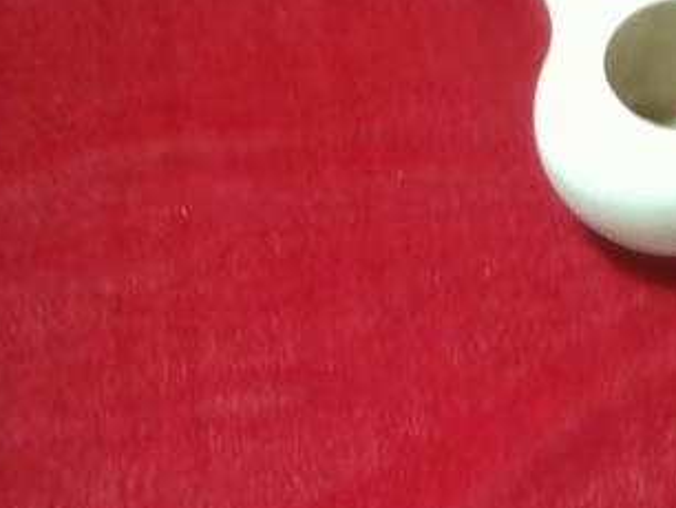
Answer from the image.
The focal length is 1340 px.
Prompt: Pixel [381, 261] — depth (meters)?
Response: 0.438 m

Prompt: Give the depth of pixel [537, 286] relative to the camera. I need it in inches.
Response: 16.7 in

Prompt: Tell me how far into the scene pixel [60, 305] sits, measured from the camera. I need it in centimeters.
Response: 44.5 cm

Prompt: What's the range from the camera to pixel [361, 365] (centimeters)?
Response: 42.1 cm

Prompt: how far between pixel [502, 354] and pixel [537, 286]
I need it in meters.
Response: 0.026 m

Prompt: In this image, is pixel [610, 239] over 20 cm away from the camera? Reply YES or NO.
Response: YES

